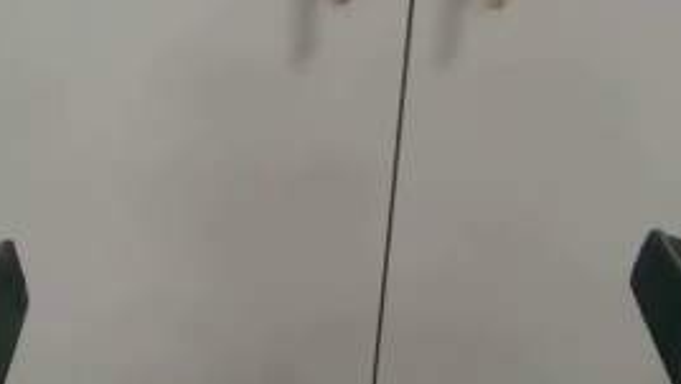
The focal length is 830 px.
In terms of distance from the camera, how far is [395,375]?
0.615 meters

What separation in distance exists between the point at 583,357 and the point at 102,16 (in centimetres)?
40.1

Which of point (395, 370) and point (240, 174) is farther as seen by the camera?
point (395, 370)

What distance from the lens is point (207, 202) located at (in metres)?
0.523

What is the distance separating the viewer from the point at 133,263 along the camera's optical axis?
0.552 metres

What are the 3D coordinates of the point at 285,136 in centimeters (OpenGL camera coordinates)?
(-3.4, 3.1, -49.6)

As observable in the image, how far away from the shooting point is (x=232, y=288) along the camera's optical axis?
566 millimetres

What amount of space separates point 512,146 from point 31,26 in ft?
0.923

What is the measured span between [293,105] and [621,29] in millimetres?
179

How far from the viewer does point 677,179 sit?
0.512 metres

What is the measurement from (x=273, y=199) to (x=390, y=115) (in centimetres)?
9.2

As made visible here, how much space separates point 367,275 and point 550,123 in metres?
0.155

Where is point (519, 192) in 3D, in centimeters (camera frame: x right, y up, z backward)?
(10.7, -0.2, -51.8)

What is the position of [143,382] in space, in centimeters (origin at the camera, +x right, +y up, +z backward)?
(-15.5, -14.9, -62.1)

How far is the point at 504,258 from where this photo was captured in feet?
1.800

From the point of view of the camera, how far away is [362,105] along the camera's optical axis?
48.5 centimetres

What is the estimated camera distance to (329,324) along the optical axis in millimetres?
586

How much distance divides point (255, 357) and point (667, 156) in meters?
0.309

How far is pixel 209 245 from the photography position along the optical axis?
0.544 metres

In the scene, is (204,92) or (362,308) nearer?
(204,92)

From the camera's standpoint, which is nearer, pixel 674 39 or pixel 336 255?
pixel 674 39
